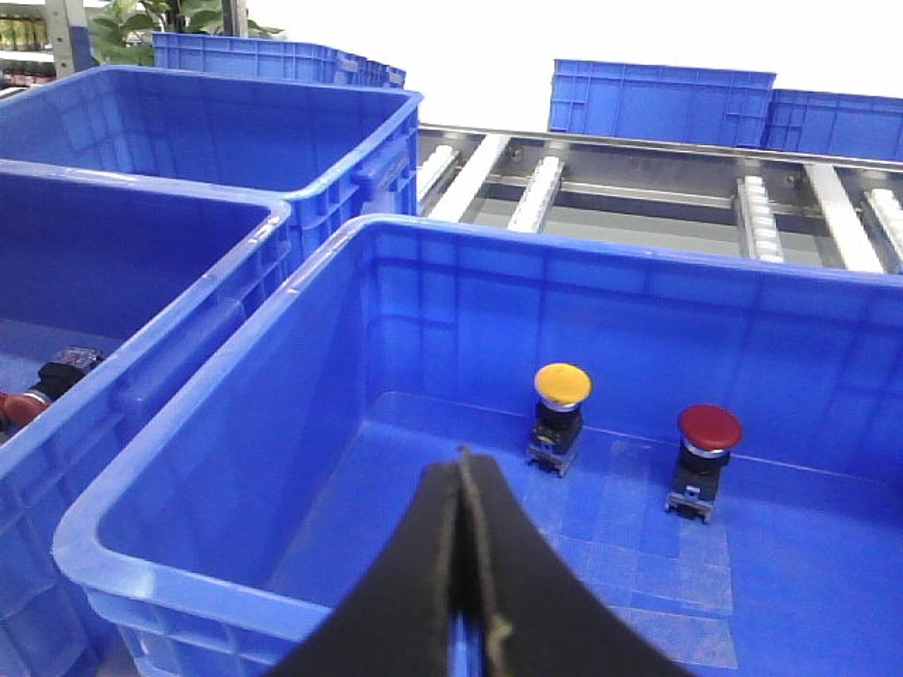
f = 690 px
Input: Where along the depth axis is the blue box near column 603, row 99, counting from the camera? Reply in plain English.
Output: The depth is 148.7 centimetres.
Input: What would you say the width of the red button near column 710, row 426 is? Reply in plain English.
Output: I'd put it at 3.9 centimetres.
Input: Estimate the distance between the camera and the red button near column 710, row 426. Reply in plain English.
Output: 45.0 centimetres or so.
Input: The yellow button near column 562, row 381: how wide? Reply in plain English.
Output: Close to 3.8 centimetres.
